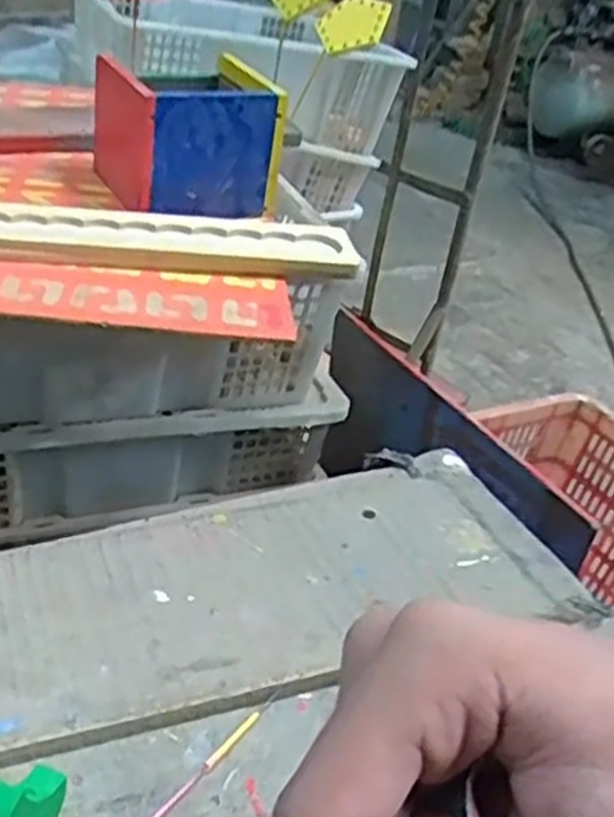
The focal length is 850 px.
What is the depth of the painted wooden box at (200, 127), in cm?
80.0
